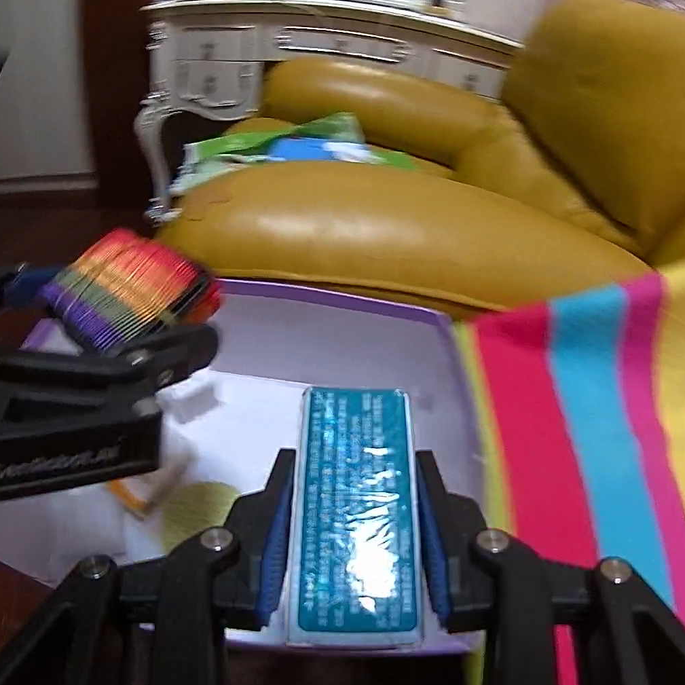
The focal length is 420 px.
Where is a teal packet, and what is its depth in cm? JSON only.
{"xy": [354, 507], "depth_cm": 9.6}
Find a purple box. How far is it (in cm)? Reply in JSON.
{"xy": [446, 337], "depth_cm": 30.1}
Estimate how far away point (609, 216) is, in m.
0.477
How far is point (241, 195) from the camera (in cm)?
29.9
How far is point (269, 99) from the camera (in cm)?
79.0
